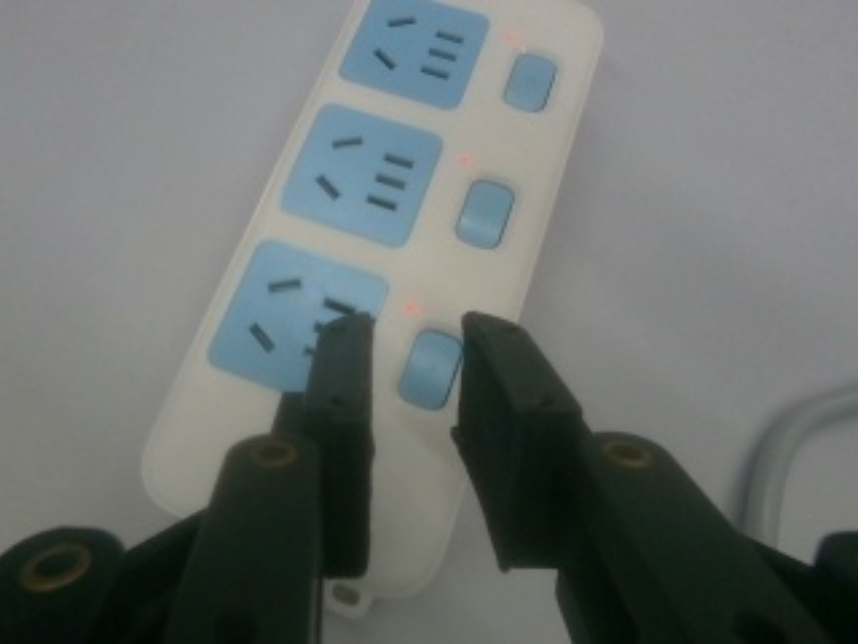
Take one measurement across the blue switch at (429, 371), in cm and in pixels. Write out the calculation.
Real span ≈ 1.7 cm
Opposite edges: (418, 406), (442, 334)
Span in pixels = √((442 - 418)² + (406 - 334)²) = 76 px
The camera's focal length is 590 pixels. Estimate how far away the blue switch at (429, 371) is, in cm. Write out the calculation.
Distance = focal length · real span / span in pixels = 590 · 1.7 / 76 = 13.2 cm
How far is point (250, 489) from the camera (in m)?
0.06
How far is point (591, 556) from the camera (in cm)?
6.5
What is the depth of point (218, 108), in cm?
19.0
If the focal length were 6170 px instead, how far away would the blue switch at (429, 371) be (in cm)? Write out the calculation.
Distance = focal length · real span / span in pixels = 6170 · 1.7 / 76 = 138.0 cm
